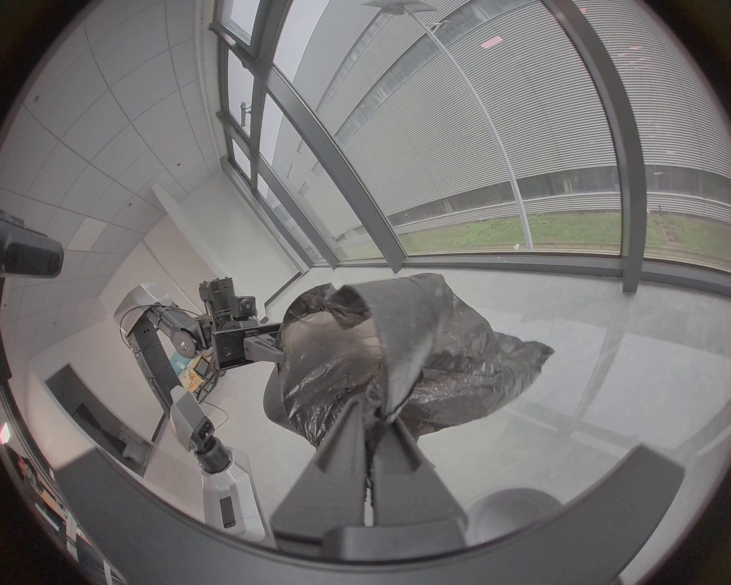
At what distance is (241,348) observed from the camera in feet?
0.744

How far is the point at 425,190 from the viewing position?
3.422ft

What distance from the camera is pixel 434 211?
1.114 metres

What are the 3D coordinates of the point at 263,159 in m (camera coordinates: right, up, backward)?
(-1.345, 1.770, -2.127)

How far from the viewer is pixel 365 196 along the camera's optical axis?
139.7cm

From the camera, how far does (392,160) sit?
3.334 ft

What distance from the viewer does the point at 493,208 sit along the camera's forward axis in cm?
82.6

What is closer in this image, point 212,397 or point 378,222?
point 378,222

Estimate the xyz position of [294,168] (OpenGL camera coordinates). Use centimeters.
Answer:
(-74.2, 131.6, -179.4)

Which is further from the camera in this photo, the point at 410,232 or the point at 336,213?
the point at 336,213

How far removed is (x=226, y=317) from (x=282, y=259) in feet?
12.310

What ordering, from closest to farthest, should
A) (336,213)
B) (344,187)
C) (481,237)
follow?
(481,237), (344,187), (336,213)

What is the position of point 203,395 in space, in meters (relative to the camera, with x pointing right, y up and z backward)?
(-2.280, -1.431, -2.103)

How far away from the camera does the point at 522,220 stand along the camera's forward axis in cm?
75.0

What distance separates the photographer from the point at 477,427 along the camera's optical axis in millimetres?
487

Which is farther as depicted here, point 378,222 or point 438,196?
point 378,222

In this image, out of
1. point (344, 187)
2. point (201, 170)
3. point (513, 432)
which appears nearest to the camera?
point (513, 432)

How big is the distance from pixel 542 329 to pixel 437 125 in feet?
3.149

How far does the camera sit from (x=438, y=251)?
1.349 meters

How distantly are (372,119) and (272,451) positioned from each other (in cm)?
190.4

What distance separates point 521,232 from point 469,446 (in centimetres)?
95.5

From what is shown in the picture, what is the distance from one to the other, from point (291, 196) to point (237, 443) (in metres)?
2.649

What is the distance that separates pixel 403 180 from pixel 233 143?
304.5 centimetres
